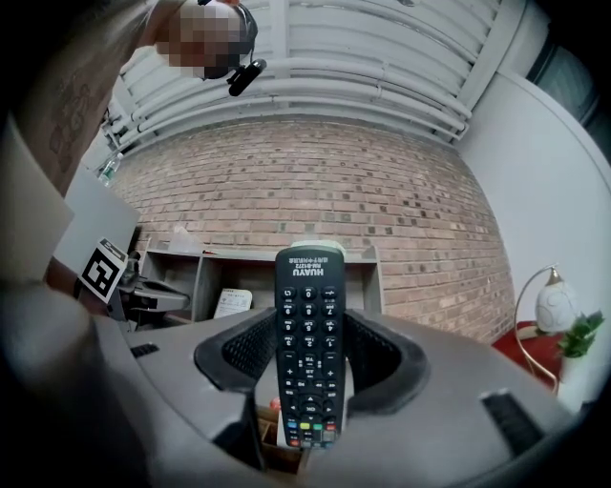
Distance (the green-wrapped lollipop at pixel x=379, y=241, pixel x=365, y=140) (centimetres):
no green-wrapped lollipop visible
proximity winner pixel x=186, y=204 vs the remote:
remote
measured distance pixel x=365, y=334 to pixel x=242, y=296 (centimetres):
47
